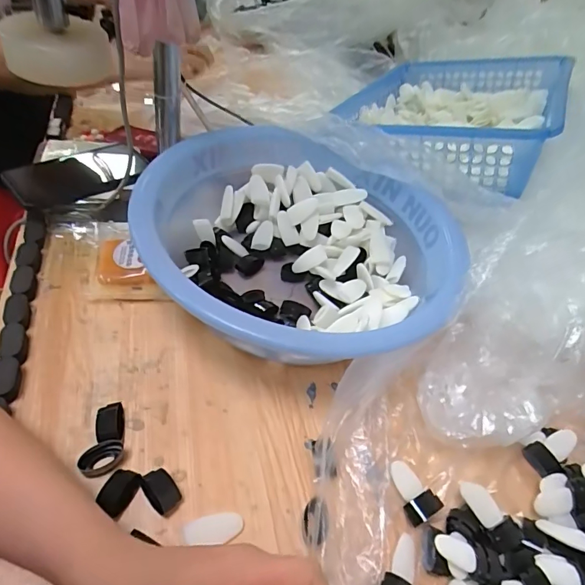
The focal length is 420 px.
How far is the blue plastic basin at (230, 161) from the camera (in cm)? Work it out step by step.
Opposite edges: (140, 175), (452, 316)
Physical span ≈ 37.4 cm
Span in pixels = √((452 - 140)² + (316 - 175)²) = 342 px
Distance = focal length · physical span / span in pixels = 420 · 37.4 / 342 = 45.9 cm
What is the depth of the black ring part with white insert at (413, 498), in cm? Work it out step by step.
Opposite edges: (390, 465), (436, 513)
Physical span ≈ 5.8 cm
Span in pixels = √((436 - 390)² + (513 - 465)²) = 66 px
Distance = focal length · physical span / span in pixels = 420 · 5.8 / 66 = 36.9 cm
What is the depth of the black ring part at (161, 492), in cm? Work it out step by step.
Opposite edges: (149, 472), (174, 510)
Physical span ≈ 3.6 cm
Span in pixels = √((174 - 149)² + (510 - 472)²) = 45 px
Distance = focal length · physical span / span in pixels = 420 · 3.6 / 45 = 33.6 cm
